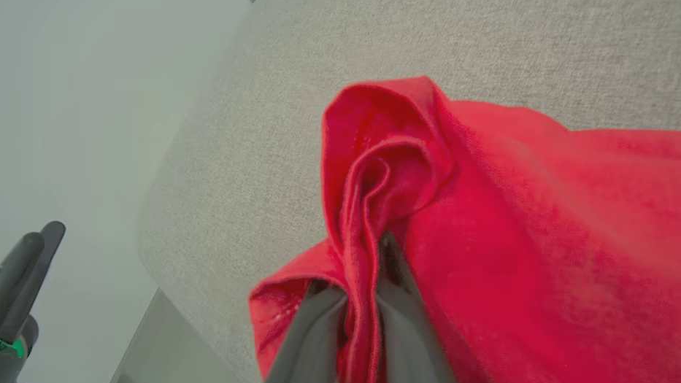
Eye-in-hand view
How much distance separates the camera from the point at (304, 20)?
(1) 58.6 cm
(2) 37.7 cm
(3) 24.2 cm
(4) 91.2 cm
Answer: (2) 37.7 cm
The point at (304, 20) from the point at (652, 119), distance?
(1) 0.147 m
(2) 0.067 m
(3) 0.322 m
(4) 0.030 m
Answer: (3) 0.322 m
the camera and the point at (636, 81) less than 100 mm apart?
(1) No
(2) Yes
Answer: (1) No
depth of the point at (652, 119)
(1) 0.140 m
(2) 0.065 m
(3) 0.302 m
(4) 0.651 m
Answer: (1) 0.140 m
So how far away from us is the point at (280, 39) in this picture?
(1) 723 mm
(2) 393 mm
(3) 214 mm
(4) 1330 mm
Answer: (2) 393 mm
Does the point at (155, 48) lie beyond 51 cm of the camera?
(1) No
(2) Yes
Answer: (2) Yes
